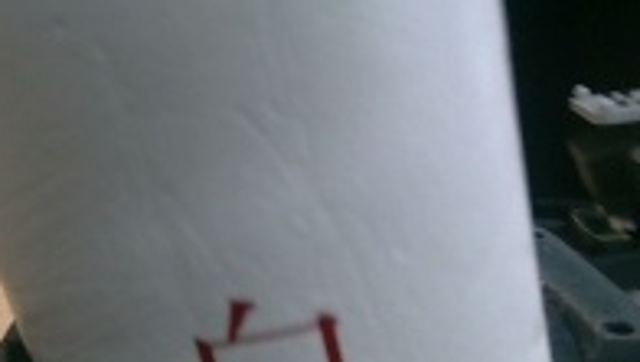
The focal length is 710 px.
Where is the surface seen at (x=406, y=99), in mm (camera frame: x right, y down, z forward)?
(7, -6, 58)

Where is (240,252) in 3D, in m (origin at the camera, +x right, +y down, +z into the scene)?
(-0.007, 0.006, 0.058)

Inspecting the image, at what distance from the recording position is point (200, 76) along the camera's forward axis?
0.05 m

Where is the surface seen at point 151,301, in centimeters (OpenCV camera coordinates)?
(-1.5, 1.0, 5.9)

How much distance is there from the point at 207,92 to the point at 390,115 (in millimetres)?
15

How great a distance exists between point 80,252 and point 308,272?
20 millimetres

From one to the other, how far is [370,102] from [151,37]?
0.058 ft

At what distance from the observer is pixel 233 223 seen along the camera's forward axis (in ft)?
0.19

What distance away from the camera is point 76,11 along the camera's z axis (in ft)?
0.17

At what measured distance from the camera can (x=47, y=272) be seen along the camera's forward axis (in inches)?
2.37

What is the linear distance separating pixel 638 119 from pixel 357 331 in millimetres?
284

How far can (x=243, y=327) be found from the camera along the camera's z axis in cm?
6.0

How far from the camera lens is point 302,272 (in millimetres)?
59

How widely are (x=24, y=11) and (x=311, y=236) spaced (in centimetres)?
2.9

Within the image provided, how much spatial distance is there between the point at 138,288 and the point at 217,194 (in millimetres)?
11

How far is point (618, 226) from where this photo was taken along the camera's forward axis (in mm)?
309

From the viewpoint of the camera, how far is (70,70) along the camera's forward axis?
0.05 meters

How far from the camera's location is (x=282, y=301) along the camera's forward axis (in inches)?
2.36
